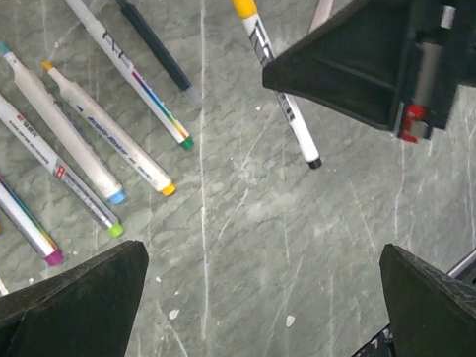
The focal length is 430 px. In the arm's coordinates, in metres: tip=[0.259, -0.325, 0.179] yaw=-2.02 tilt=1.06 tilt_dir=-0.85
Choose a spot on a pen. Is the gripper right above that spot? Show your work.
Pen: pixel (97, 31)
Spot straight below the gripper: (127, 233)
Offset right in the image ≈ -0.027 m
Offset up in the image ≈ 0.129 m
Image right, in the arm's axes = (cos(yaw), sin(yaw)) = (cos(-2.02), sin(-2.02)) = (-0.434, -0.901)
Image up, in the arm's axes = (-sin(yaw), cos(yaw)) = (0.901, -0.434)
Move = offset right × image right + offset up × image up = -0.027 × (-0.434, -0.901) + 0.129 × (0.901, -0.434) = (0.128, -0.032) m
Target = tip + move = (0.259, -0.325) + (0.128, -0.032) = (0.387, -0.357) m
Distance to move = √(0.128² + (-0.032)²) = 0.132 m
Lined up (within 0.02 m)? 0.132 ≥ 0.02, so no
